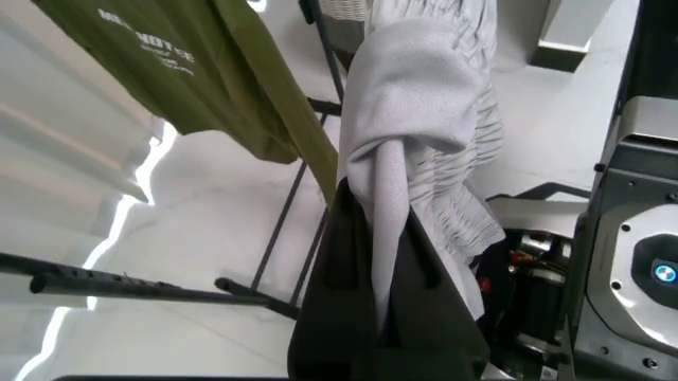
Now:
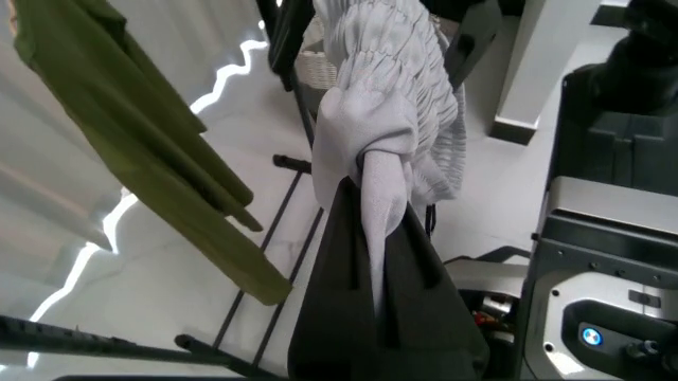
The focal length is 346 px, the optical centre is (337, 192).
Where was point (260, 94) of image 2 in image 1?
[278, 33]
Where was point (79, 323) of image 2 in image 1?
[127, 269]
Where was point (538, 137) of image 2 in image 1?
[588, 61]
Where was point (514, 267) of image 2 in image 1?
[556, 204]
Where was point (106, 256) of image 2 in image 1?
[143, 207]
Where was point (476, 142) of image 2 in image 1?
[514, 72]
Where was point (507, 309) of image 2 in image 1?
[547, 247]
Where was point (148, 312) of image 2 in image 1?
[188, 258]
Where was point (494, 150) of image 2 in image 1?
[535, 80]
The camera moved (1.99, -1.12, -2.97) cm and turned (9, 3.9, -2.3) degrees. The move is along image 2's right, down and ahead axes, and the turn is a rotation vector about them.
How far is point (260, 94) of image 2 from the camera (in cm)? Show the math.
Match in image 1: (278, 33)
Lens distortion: small
With the camera's turn undone = (278, 33) rotated by (-9, -3.9, 2.3) degrees = (263, 91)
Parallax in x = 263 − 260 = 3 px, too small to triangulate
Depth by eye ≈ 163.2 cm
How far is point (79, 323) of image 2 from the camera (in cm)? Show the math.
Match in image 1: (127, 269)
Lens distortion: small
With the camera's turn undone = (127, 269) rotated by (-9, -3.9, 2.3) degrees = (77, 324)
Parallax in x = 77 − 79 = -2 px, too small to triangulate
Depth by eye ≈ 116.2 cm
